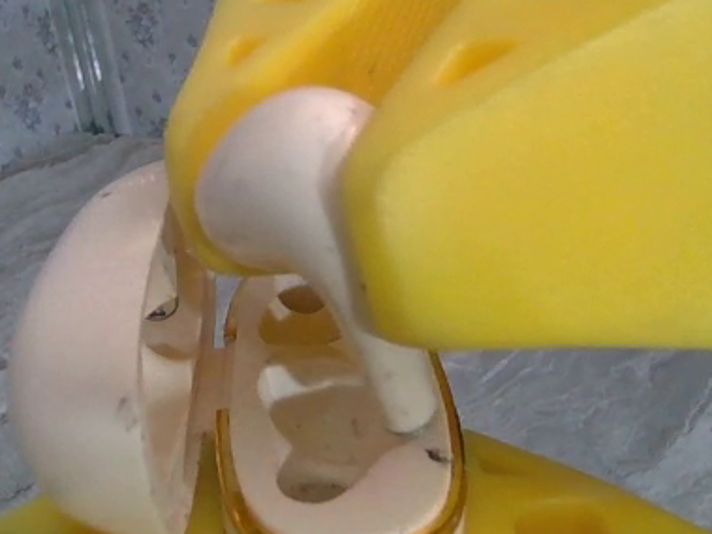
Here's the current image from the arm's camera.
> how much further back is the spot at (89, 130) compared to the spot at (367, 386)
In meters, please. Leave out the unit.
0.753
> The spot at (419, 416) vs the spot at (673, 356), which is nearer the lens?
spot at (419, 416)
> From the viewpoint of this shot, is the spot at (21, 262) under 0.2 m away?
no
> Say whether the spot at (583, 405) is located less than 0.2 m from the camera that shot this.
no
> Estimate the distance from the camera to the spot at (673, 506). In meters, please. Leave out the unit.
0.328
